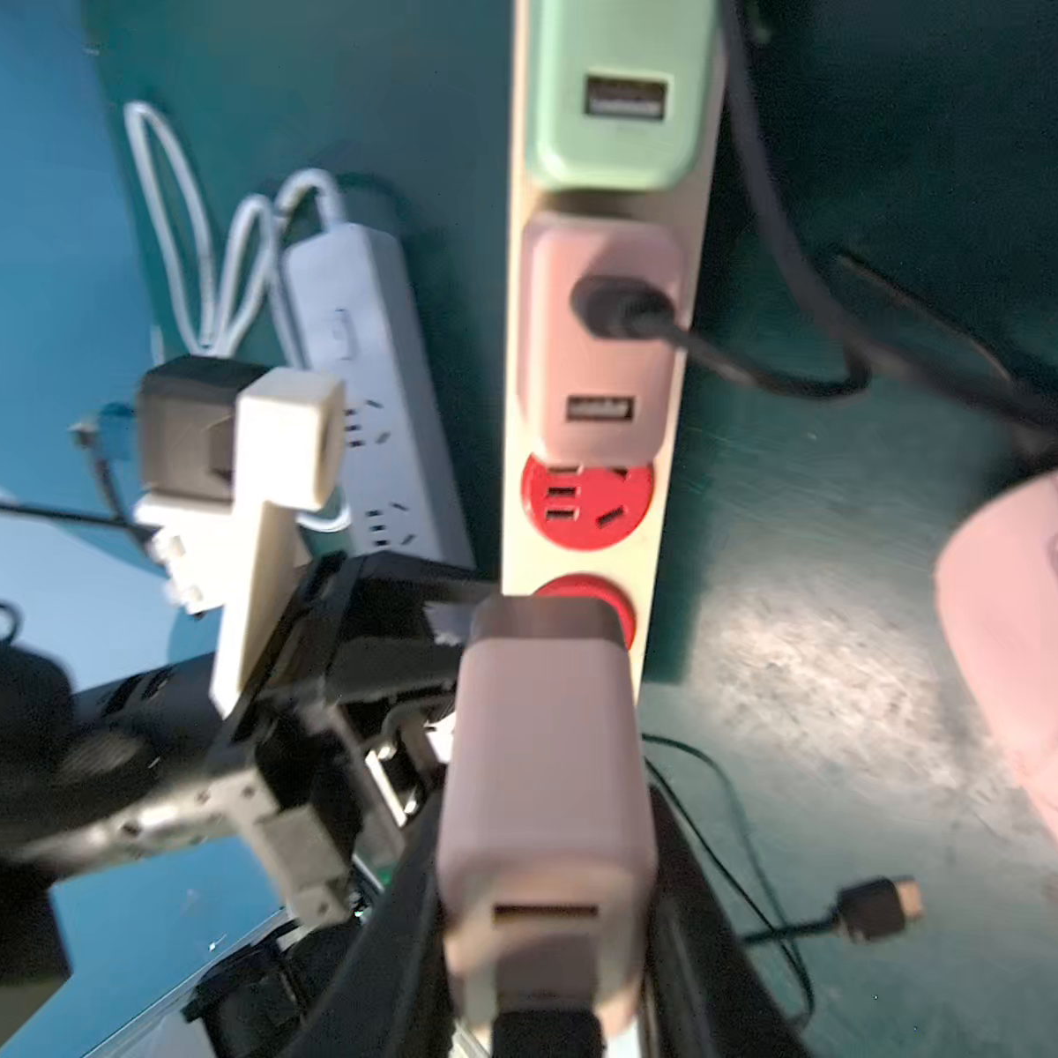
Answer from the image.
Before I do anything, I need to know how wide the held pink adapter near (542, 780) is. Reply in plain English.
Something like 0.025 m.
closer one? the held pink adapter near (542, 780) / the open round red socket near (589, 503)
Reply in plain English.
That would be the held pink adapter.
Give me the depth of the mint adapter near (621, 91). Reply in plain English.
Depth: 0.104 m.
